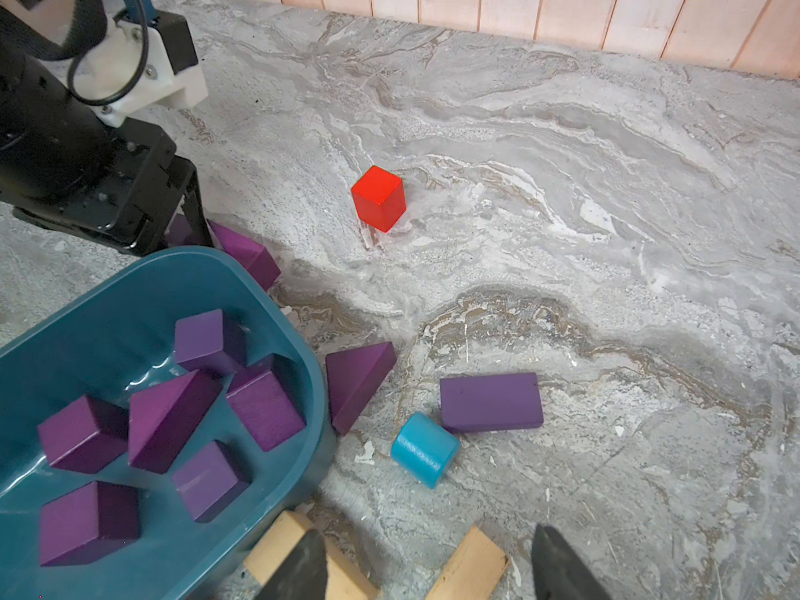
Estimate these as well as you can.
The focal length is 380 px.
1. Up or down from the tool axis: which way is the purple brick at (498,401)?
It's down in the gripper's frame.
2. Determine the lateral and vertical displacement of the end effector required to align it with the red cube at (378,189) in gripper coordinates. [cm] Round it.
To line the gripper up with the red cube at (378,189) in its own frame, it should move 5 cm left and 5 cm up.
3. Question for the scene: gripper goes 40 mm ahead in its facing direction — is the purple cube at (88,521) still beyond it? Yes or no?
Yes
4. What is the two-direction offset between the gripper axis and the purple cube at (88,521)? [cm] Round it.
Move the gripper 18 cm left and 8 cm down.
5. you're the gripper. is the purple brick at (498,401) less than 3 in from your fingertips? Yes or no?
No
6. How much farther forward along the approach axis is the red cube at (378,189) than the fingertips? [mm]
It's 245 mm.
